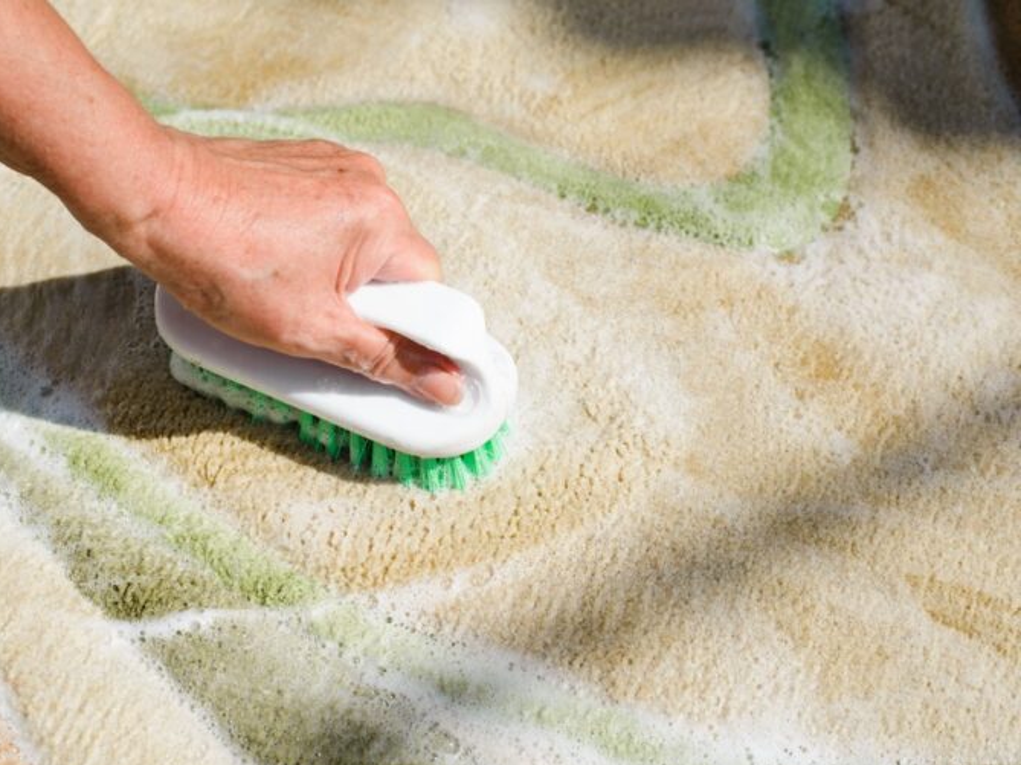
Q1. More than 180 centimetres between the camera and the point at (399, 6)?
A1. nope

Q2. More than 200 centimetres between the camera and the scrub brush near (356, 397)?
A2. nope

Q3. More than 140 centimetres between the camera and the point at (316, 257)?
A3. nope

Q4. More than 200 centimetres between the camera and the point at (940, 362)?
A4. nope

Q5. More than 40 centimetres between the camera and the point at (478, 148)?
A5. yep

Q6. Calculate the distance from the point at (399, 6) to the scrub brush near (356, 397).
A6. 0.267 metres

